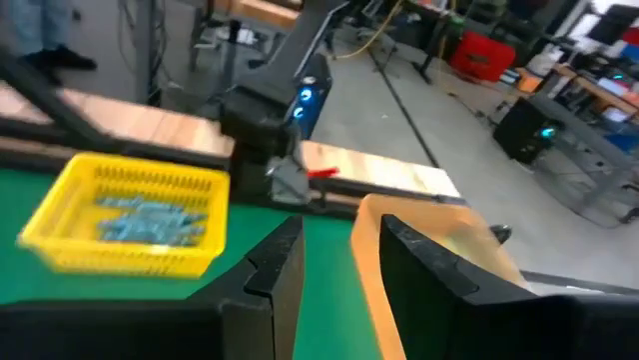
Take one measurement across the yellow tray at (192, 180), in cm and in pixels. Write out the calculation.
Real size ≈ 11.5 cm
Opposite edges: (119, 272), (128, 158)
Size in pixels = √((128 − 119)² + (272 − 158)²) = 114 px
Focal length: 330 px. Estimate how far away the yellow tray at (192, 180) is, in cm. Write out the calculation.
Distance from the camera = focal length × real size ÷ size in pixels = 330 × 11.5 ÷ 114 = 33.3 cm
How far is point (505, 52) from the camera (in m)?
4.56
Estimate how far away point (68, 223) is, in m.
0.30
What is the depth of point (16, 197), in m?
0.33
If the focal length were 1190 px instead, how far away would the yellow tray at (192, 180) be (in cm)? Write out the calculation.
Distance from the camera = focal length × real size ÷ size in pixels = 1190 × 11.5 ÷ 114 = 120.0 cm
